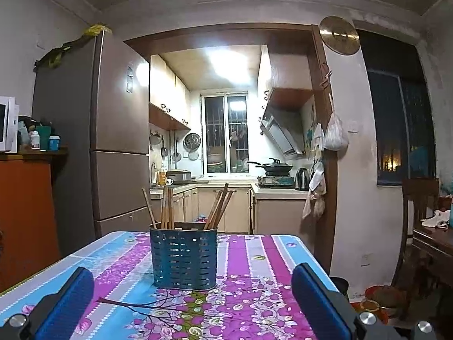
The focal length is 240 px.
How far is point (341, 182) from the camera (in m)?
1.448
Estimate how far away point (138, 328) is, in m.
0.372
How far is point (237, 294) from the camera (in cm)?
48.5
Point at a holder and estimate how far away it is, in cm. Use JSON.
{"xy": [184, 258], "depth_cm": 50.1}
